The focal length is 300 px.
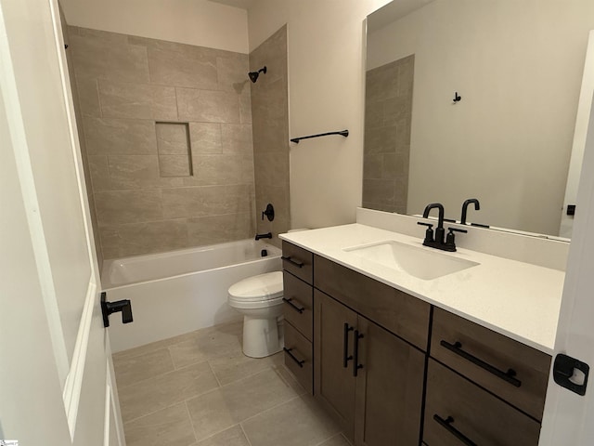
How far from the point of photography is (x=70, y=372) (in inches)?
16.2

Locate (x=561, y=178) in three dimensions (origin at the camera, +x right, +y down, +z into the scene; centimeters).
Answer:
(95, -16, 108)

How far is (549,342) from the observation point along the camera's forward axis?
2.17 ft

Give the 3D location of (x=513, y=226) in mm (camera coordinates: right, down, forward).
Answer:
(879, 13, 1218)

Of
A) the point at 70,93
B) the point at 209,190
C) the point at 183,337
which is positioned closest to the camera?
the point at 70,93

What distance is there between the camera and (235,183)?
3.17 metres

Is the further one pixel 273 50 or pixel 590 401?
pixel 273 50

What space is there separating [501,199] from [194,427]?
5.89 ft

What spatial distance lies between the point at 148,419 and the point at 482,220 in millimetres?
1914

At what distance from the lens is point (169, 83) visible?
2.70 meters

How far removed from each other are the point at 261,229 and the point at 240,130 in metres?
1.05

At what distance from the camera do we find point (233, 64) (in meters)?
2.97

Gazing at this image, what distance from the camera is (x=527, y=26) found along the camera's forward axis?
111cm

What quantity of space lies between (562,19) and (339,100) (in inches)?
44.9

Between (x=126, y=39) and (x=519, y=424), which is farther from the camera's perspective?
(x=126, y=39)

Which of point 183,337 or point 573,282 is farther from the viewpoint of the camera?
point 183,337

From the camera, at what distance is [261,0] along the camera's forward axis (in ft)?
8.77

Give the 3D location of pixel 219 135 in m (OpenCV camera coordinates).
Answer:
(-0.78, -0.88, 3.00)

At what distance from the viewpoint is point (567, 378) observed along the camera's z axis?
453 millimetres

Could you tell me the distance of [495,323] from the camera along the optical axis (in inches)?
29.3

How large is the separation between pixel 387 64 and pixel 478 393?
1.58 meters

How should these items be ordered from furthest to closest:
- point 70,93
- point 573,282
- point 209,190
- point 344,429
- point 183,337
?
point 209,190 → point 183,337 → point 344,429 → point 70,93 → point 573,282

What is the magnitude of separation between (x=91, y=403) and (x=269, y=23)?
292cm
